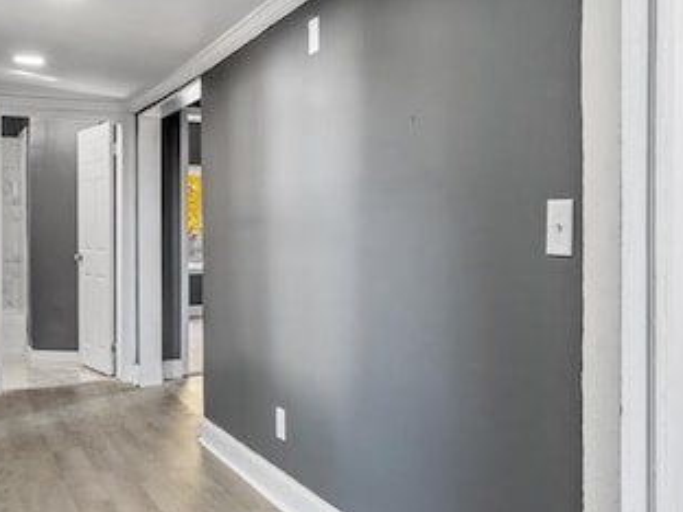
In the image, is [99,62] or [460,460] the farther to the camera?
[99,62]

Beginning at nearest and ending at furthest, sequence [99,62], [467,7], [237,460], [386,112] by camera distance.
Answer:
[467,7], [386,112], [237,460], [99,62]

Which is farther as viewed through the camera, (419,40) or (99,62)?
(99,62)

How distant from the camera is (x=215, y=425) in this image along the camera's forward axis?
4.35 metres

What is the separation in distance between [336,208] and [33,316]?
18.4 feet

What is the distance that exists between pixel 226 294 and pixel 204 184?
671 millimetres

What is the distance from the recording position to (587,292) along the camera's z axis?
5.87ft

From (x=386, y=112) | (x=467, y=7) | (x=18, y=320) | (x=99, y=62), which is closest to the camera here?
(x=467, y=7)

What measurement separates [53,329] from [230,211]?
4199 mm

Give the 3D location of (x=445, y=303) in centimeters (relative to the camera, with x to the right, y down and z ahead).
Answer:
(30, 14, 233)

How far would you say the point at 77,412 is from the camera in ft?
17.6

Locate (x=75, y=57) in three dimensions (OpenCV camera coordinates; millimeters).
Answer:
(-1477, -1106, 4623)

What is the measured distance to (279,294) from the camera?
11.6 feet

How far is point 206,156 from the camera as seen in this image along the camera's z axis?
4.44 m

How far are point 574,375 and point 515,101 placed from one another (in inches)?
27.5

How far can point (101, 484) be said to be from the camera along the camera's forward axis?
379 centimetres

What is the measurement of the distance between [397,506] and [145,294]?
400cm

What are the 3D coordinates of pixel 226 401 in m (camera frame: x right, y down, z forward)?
(-0.58, 0.75, 4.20)

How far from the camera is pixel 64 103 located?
6056 mm

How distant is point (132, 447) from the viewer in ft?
14.6

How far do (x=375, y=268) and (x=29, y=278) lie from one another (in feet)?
19.9

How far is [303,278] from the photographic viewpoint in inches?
129
